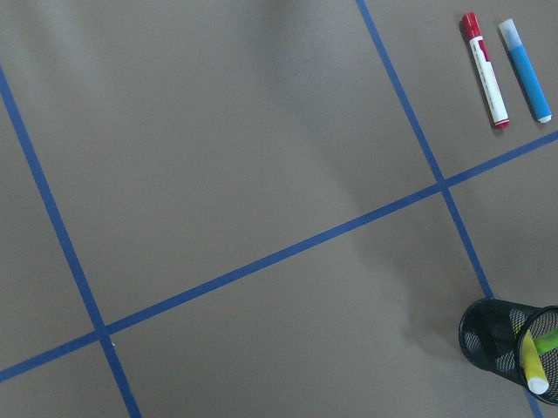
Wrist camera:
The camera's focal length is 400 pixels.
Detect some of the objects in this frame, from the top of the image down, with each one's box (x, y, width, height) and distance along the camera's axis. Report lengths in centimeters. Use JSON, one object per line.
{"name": "red and white marker", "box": [462, 12, 47, 117], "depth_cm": 48.5}
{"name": "blue marker", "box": [499, 19, 53, 104], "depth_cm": 49.1}
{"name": "black mesh pen holder", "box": [459, 299, 99, 106], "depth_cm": 37.6}
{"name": "yellow marker", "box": [513, 315, 36, 79], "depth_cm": 34.8}
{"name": "green marker", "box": [534, 328, 24, 28], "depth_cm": 38.0}

